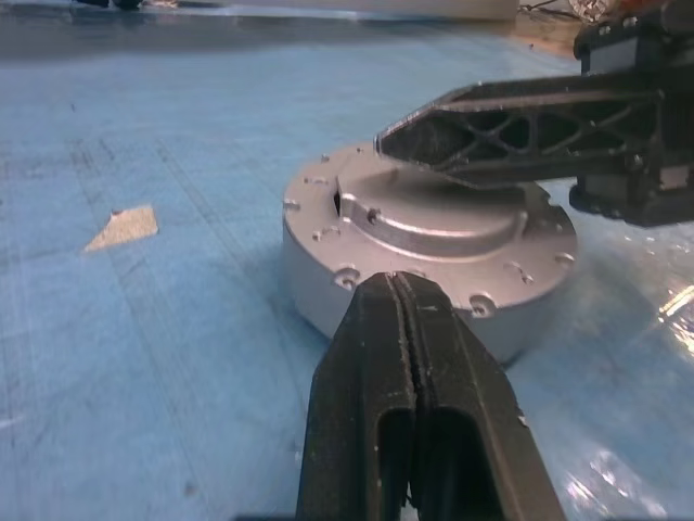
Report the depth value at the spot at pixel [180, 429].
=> about 0.106 m
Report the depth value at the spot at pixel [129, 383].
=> about 0.116 m
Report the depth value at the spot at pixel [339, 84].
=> about 0.363 m
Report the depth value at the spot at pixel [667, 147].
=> about 0.118 m
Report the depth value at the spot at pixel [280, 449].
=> about 0.104 m
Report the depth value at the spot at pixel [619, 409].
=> about 0.122 m
